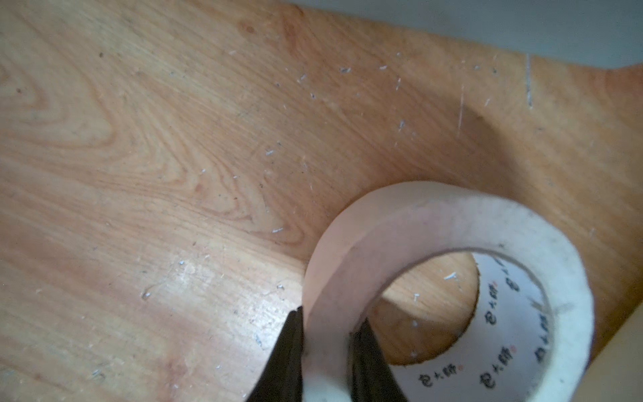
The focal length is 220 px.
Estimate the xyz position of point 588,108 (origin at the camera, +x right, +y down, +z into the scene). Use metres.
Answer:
(0.136, -0.042, 0.115)

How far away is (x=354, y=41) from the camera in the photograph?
0.106 meters

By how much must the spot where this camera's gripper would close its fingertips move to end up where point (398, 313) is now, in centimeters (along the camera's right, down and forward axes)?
(4.0, 1.0, 2.8)

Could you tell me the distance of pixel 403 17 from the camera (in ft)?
0.346

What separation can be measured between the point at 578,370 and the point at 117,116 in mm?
220

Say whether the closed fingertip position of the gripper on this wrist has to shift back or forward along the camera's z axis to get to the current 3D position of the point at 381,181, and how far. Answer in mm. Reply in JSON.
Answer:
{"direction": "forward", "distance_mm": 19}

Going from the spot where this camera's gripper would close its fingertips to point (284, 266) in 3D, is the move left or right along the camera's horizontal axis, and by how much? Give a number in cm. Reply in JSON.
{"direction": "left", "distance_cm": 2.1}

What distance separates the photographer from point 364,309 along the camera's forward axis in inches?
2.87

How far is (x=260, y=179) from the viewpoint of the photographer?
4.39 inches

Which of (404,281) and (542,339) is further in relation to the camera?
(404,281)

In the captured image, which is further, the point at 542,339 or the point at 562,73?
the point at 562,73

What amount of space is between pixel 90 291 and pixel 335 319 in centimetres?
13.0

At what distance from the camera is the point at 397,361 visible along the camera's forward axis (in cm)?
12.6

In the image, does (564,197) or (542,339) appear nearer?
(542,339)

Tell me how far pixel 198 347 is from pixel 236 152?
0.100m

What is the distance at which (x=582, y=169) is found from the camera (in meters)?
0.119

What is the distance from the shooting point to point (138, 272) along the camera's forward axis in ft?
0.376

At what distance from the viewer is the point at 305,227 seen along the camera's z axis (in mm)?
115

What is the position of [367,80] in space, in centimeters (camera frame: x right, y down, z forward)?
(2.1, -5.1, 10.8)

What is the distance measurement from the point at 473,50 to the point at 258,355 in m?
0.184

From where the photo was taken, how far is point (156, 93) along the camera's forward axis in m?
0.105

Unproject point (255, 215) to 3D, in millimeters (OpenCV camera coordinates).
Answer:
(-35, 9, 113)

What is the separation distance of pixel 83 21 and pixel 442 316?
22.0 centimetres

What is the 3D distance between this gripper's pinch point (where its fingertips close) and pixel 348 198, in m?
0.054

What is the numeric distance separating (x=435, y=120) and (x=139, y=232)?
157 mm
